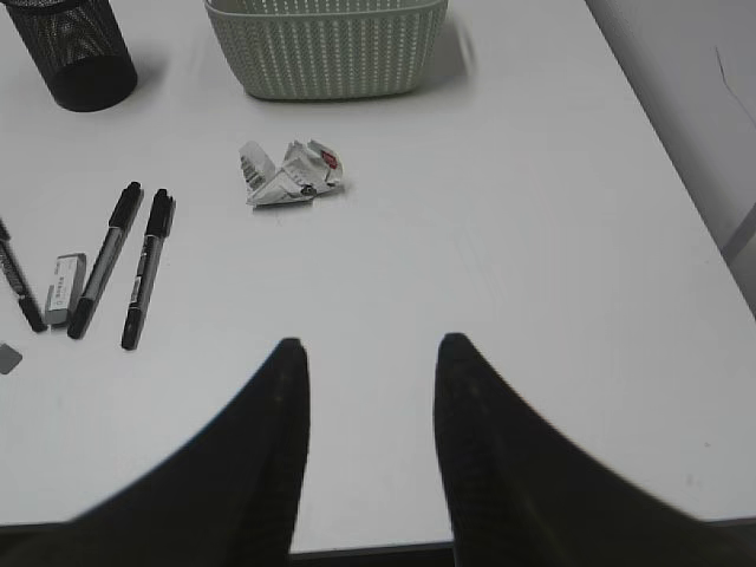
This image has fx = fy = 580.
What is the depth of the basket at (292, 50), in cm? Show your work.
Physical size ≈ 17.4 cm
Edge pixels: (222, 50), (431, 50)
Size in the image = 431 - 222 = 209 px
Distance from the camera = focal length * physical size / size in the image = 580 * 17.4 / 209 = 48.3 cm
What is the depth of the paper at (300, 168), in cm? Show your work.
Physical size ≈ 7.6 cm
Edge pixels: (243, 175), (341, 164)
Size in the image = sqrt((341 - 243)^2 + (175 - 164)^2) = 99 px
Distance from the camera = focal length * physical size / size in the image = 580 * 7.6 / 99 = 44.5 cm
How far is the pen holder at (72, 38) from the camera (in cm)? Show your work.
Physical size ≈ 7.3 cm
Edge pixels: (37, 63), (115, 21)
Size in the image = sqrt((115 - 37)^2 + (63 - 21)^2) = 89 px
Distance from the camera = focal length * physical size / size in the image = 580 * 7.3 / 89 = 47.6 cm
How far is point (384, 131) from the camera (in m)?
0.493
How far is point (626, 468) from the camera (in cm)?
32.0
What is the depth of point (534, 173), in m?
0.459
